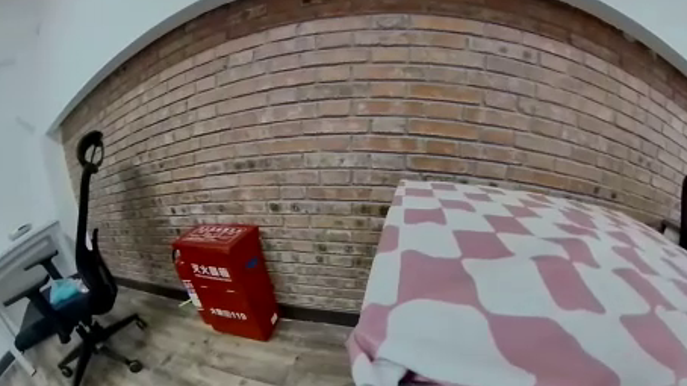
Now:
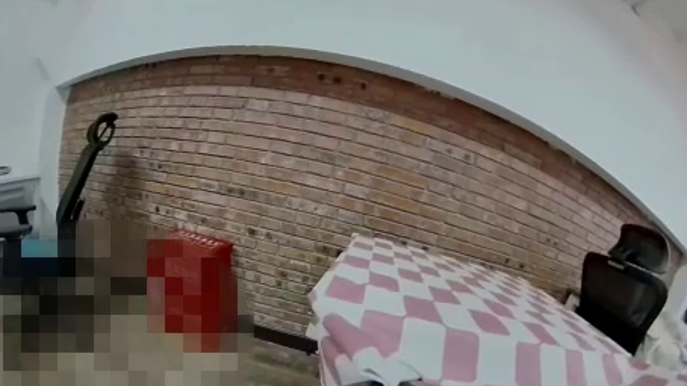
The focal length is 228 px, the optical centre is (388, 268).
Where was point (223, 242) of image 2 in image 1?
[246, 228]
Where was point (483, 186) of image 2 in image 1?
[556, 93]
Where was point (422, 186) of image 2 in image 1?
[477, 102]
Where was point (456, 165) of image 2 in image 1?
[516, 67]
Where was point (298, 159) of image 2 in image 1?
[305, 104]
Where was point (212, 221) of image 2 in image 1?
[230, 207]
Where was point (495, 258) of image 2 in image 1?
[582, 187]
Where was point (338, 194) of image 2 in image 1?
[365, 135]
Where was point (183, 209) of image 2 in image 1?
[198, 202]
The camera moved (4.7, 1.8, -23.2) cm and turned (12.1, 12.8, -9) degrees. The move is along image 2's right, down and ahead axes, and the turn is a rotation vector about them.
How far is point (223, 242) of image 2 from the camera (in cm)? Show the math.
In image 1: (246, 228)
Lens distortion: too large to triangulate
Depth by eye ≈ 101.4 cm
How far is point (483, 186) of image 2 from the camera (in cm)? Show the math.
In image 1: (556, 93)
Lens distortion: too large to triangulate
Depth by eye ≈ 103.9 cm
